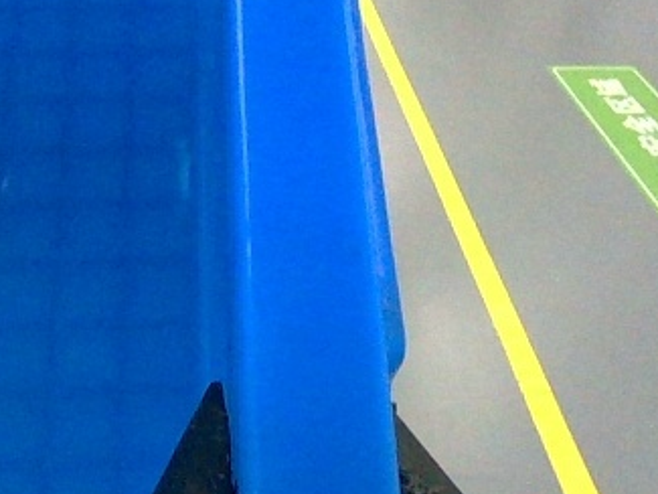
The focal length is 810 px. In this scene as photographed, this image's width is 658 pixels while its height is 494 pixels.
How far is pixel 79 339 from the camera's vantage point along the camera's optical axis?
24.2 cm

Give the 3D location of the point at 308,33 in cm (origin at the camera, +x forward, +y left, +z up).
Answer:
(10.0, 0.3, 2.6)

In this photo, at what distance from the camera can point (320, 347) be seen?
8.3cm

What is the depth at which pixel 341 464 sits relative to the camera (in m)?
0.08

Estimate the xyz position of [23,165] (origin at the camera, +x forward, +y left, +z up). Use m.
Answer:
(0.263, 0.102, 0.027)

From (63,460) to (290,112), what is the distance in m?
0.17

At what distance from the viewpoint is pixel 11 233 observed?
0.25 meters

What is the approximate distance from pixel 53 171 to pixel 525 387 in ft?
4.46

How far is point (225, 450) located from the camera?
0.08 meters

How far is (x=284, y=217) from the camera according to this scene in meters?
0.09

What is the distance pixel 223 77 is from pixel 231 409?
0.04 metres

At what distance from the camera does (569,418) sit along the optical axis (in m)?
1.47

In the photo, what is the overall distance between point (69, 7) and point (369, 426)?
251mm

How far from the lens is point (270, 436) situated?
0.08m

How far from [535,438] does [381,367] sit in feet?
4.66

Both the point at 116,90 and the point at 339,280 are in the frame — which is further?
the point at 116,90

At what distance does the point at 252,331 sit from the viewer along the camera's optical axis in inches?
3.22

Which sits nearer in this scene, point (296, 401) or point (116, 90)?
point (296, 401)

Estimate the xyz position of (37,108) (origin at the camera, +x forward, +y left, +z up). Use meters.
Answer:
(0.271, 0.101, 0.048)

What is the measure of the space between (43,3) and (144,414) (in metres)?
0.16
